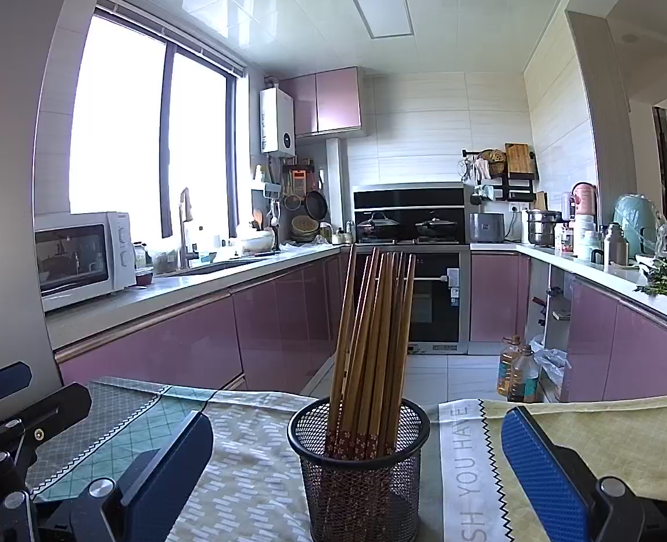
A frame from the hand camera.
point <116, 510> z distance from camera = 6cm
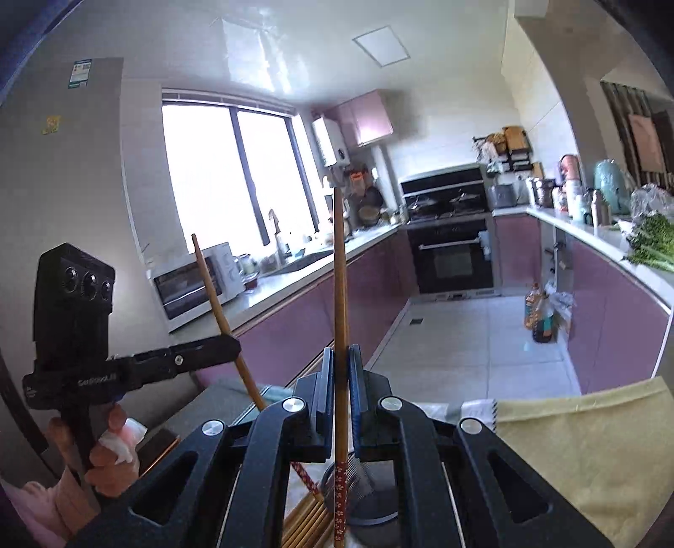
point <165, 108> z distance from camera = 109cm
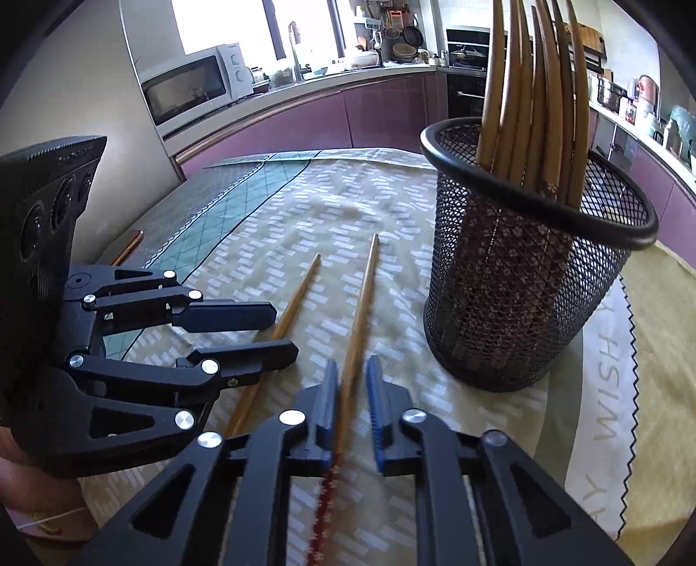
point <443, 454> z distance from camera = 6cm
